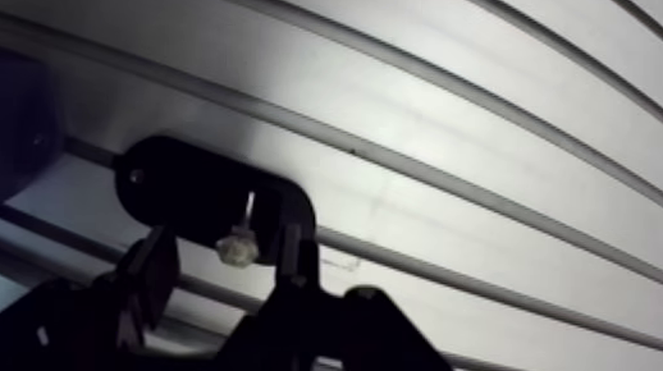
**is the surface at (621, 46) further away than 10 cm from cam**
yes

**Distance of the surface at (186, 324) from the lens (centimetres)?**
Estimated at 25.9 cm.

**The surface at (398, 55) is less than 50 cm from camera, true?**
yes

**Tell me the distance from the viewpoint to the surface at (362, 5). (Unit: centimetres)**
Somewhere near 23.4 cm.

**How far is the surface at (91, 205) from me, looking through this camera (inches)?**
I'd estimate 9.3 in.

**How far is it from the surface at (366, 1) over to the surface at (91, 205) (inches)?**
approx 6.9 in

